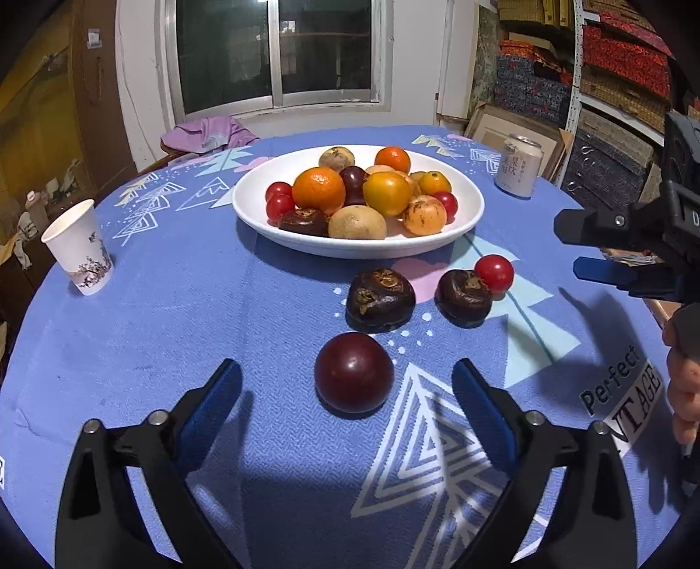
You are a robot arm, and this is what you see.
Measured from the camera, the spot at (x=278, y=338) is 16.3 cm away.
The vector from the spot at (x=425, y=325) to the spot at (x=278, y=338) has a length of 9.4 cm.
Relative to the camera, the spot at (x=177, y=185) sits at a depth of 36.3 cm.
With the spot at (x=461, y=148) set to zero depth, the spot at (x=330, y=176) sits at -26.0 cm.
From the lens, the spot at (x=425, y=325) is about 17.0 cm away.
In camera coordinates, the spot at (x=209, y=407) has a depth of 7.6 cm.
